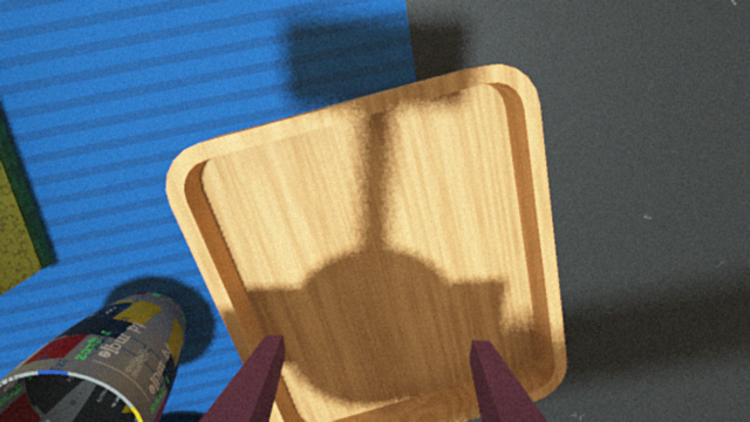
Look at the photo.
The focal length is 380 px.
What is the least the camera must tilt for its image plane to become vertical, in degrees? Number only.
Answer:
71
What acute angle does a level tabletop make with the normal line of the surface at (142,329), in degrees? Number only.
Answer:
8
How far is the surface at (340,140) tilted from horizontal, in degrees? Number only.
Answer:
0
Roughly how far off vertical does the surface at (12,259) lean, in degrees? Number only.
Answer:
0
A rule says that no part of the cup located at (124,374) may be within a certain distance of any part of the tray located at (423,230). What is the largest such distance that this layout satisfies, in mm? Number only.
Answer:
20
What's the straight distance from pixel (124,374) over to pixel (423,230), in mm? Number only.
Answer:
122
